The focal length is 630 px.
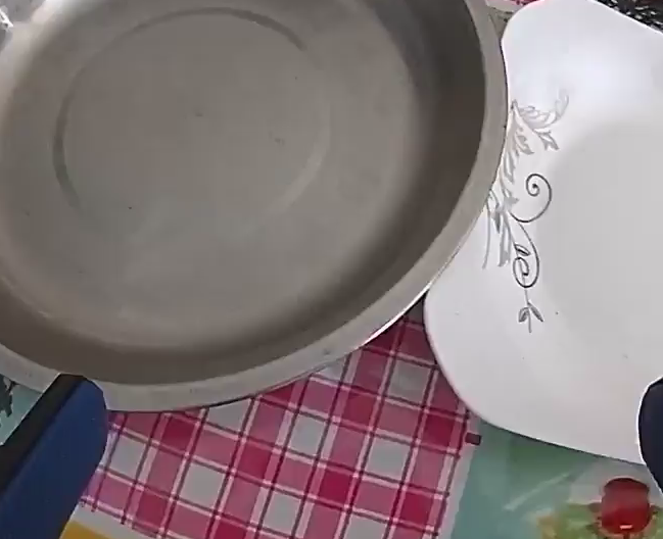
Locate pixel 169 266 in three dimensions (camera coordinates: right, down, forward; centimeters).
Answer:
(-5.7, 0.0, 21.7)

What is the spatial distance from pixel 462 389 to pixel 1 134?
0.687ft

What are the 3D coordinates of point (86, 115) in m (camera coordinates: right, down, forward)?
(-0.102, -0.061, 0.239)

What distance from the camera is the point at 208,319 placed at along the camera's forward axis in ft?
0.686

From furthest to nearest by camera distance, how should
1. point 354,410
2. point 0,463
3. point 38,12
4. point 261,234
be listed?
point 38,12 > point 261,234 > point 354,410 > point 0,463

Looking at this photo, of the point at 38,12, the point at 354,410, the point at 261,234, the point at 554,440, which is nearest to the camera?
the point at 554,440

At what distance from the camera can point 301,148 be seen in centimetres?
23.1

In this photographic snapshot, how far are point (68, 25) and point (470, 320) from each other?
217 mm

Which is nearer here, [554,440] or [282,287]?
[554,440]

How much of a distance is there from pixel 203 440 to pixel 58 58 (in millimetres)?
176

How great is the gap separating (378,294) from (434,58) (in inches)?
4.09

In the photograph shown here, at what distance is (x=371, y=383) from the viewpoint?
7.89 inches

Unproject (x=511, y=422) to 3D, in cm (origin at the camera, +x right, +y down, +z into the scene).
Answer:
(5.0, 4.4, 16.7)

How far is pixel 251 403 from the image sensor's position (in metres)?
0.197

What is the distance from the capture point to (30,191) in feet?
0.747

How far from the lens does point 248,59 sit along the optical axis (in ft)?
0.806

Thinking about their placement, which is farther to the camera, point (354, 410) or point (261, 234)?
point (261, 234)

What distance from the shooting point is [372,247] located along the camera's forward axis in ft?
0.699

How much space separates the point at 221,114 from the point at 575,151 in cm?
13.8

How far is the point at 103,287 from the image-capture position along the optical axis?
21.4cm

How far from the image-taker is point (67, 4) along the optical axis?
253 millimetres

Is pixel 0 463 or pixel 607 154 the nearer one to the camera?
pixel 0 463
